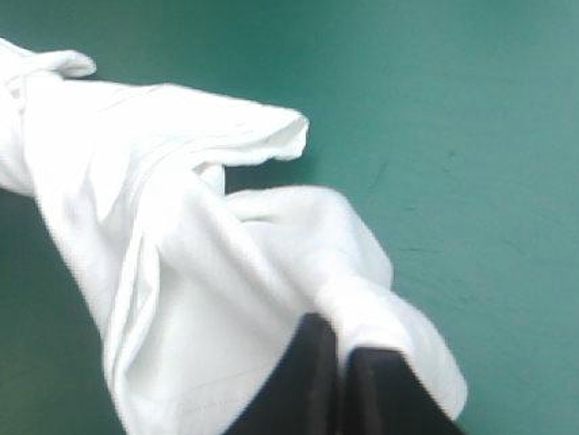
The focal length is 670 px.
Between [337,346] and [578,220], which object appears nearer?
[337,346]

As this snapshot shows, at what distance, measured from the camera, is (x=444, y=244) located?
1.076 ft

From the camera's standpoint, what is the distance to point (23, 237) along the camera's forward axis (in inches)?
14.85

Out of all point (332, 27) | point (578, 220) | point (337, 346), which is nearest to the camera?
point (337, 346)

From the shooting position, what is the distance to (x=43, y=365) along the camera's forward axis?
0.352 metres

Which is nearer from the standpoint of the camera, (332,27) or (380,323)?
(380,323)

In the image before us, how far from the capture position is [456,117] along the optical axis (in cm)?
34.9

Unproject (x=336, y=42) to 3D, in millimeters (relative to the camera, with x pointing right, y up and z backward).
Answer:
(27, 101, -379)

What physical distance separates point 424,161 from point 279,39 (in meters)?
0.115

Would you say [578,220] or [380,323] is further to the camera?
[578,220]

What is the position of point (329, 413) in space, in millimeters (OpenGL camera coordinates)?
(5, -26, -91)

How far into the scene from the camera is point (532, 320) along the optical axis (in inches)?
12.10

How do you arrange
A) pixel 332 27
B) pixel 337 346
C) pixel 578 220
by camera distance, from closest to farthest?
1. pixel 337 346
2. pixel 578 220
3. pixel 332 27

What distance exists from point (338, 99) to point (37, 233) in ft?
0.590

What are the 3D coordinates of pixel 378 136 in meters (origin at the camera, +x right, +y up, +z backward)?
(0.048, 0.044, -0.354)

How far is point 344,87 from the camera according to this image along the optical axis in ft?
1.209

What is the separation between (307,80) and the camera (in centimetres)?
37.5

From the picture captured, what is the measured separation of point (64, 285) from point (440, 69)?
0.761 feet

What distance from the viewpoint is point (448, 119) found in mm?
349

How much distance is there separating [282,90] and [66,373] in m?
0.185

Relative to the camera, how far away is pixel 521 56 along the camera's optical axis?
0.353 m

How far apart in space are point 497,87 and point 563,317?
12.5cm

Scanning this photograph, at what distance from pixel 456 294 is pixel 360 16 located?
0.560ft
